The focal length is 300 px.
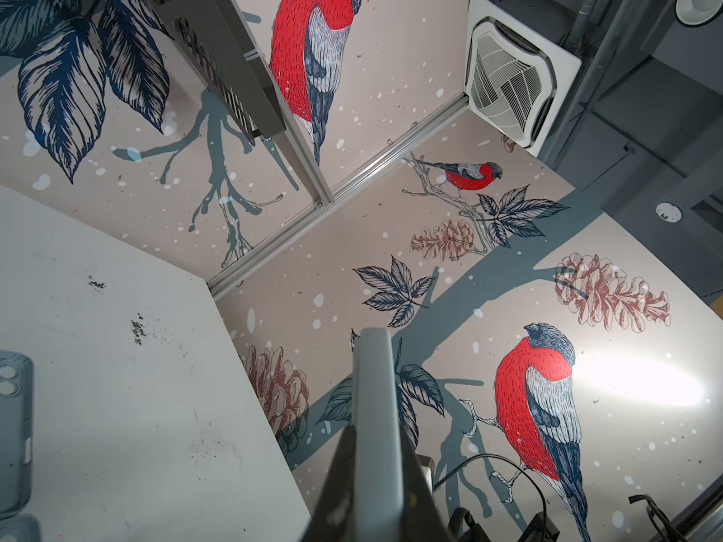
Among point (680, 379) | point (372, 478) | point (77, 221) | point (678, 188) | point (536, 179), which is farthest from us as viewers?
point (678, 188)

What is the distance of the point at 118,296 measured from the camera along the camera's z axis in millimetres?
533

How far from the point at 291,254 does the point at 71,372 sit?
22.31 inches

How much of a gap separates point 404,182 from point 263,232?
43.4 cm

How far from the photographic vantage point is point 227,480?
1.647ft

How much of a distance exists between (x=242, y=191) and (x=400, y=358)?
21.21 inches

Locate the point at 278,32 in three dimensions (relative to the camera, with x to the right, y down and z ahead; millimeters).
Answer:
(-148, -401, 546)

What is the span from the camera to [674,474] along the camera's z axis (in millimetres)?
585

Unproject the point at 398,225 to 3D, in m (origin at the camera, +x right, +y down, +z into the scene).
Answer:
(0.107, -0.122, 0.857)

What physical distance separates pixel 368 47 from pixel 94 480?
0.799 metres

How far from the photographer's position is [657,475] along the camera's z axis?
0.589m

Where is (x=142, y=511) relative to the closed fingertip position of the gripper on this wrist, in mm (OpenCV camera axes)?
(-250, 206, 265)

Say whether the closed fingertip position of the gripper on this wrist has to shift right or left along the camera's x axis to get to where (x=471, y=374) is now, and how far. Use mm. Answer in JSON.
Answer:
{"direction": "right", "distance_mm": 250}

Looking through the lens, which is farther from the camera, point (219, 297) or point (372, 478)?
point (219, 297)

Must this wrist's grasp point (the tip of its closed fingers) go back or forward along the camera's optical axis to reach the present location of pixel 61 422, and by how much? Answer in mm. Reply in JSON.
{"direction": "forward", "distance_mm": 249}

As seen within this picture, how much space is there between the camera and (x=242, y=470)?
54.7cm

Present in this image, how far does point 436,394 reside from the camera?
2.306 feet

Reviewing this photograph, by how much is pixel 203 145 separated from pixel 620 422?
100.3 cm

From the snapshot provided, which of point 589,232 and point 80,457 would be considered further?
point 589,232

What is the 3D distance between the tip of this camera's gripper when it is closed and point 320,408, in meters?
0.722

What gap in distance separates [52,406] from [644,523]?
3.155ft

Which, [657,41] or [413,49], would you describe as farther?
[657,41]

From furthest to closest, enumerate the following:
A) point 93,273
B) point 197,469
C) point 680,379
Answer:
point 680,379 → point 93,273 → point 197,469

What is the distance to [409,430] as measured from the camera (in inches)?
27.40

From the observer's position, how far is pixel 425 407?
0.701 metres

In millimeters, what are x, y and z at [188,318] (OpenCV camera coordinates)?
(-375, 96, 681)

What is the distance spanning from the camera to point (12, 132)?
1.458ft
